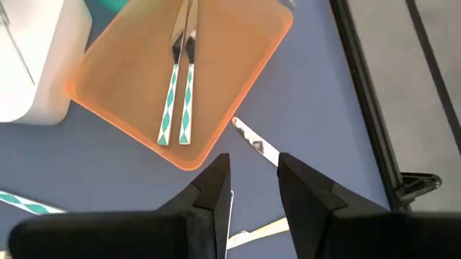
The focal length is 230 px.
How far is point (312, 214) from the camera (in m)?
0.070
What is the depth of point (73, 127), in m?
0.316
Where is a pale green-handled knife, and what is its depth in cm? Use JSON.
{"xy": [178, 38], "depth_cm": 35.2}
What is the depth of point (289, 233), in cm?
33.5
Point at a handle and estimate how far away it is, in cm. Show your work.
Pixel: (186, 121)
Endpoints: (185, 145), (188, 72)
Apparent size = √((188 − 185)² + (145 − 72)²) = 73 px
Actual size ≈ 10.7 cm
Depth = focal length × actual size / apparent size = 230 × 10.7 / 73 = 33.7 cm
